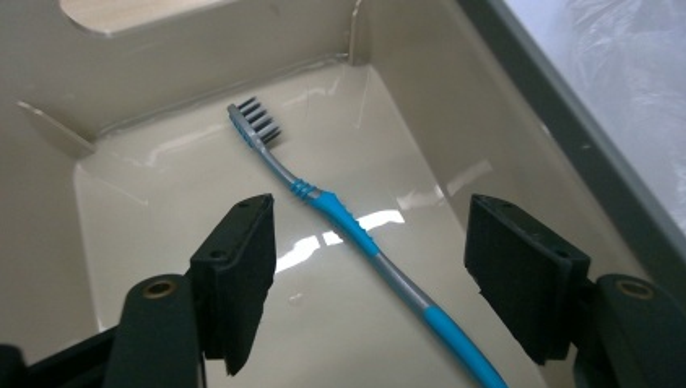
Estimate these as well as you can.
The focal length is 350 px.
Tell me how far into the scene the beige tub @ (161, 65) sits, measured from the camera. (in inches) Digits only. 6.7
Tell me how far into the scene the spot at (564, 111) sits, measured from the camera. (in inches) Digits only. 3.8
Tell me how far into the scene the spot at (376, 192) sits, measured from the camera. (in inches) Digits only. 7.0
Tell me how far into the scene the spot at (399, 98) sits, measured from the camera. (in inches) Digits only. 7.5
